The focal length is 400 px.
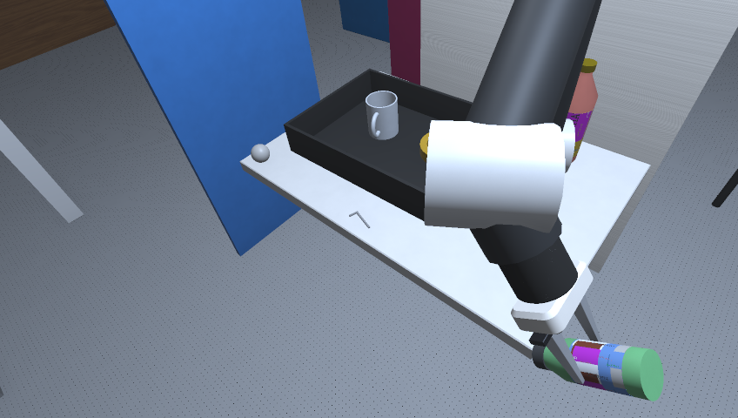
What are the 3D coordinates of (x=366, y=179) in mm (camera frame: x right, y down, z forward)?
(-4, -59, 816)

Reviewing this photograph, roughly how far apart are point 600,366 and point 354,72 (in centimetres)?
235.6

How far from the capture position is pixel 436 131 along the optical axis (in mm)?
332

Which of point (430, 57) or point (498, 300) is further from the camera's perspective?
point (430, 57)

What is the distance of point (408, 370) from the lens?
1201 millimetres

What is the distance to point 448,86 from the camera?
1331 millimetres

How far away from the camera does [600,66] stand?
98.1 cm

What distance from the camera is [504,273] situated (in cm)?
37.3

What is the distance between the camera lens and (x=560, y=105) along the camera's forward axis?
24.43 inches

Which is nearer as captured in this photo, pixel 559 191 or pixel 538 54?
pixel 559 191

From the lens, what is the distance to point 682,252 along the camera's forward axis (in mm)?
1399

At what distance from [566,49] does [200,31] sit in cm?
100.4

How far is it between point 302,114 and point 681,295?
51.43 inches

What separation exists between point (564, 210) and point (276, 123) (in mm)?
990

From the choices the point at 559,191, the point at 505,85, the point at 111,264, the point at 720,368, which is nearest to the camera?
the point at 559,191

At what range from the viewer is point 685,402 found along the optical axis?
107.7 centimetres

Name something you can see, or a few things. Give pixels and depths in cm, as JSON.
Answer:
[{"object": "bottle", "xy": [609, 367], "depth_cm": 36.7}, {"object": "ball", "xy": [260, 153], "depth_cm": 90.9}, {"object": "mug", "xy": [382, 116], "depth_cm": 90.7}]

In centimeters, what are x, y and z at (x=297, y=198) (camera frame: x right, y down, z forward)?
(-15.1, -2.1, 84.8)
